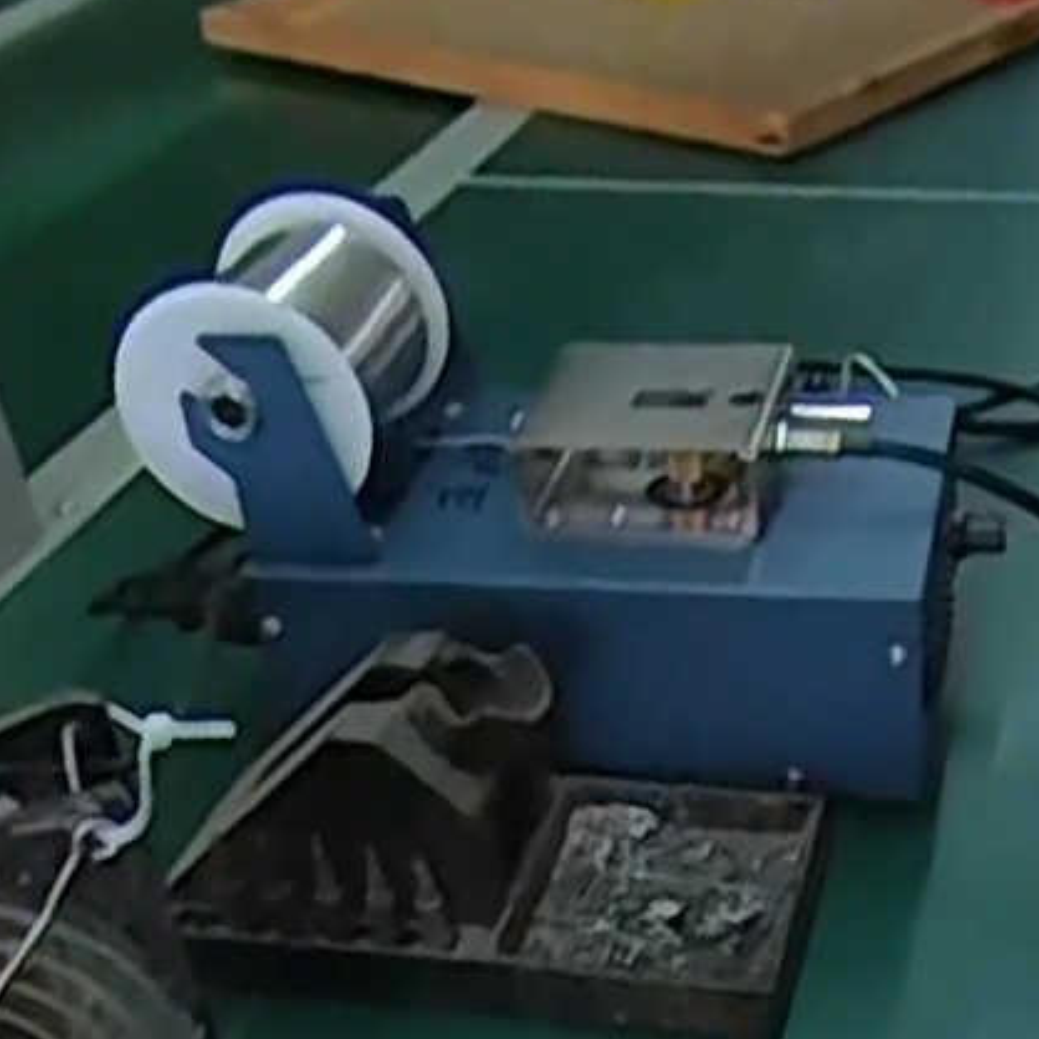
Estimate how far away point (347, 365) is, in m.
0.446
